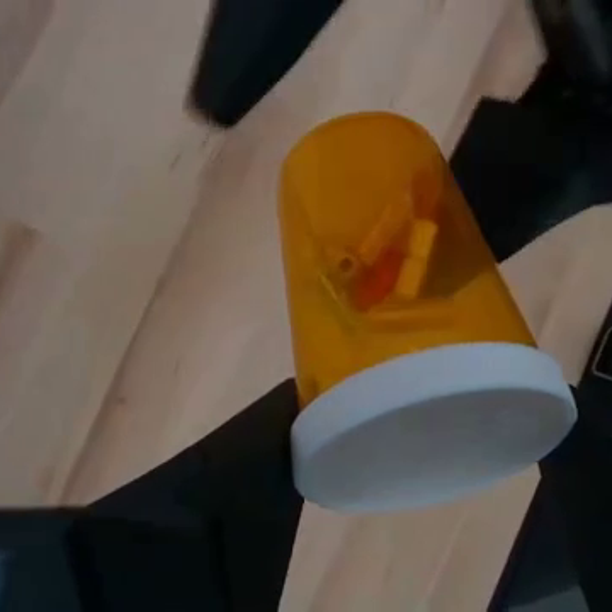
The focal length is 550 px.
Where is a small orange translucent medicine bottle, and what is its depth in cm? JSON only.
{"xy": [437, 408], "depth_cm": 7.6}
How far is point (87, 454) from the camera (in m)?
0.329
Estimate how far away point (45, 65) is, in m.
0.301
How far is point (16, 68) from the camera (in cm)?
29.7
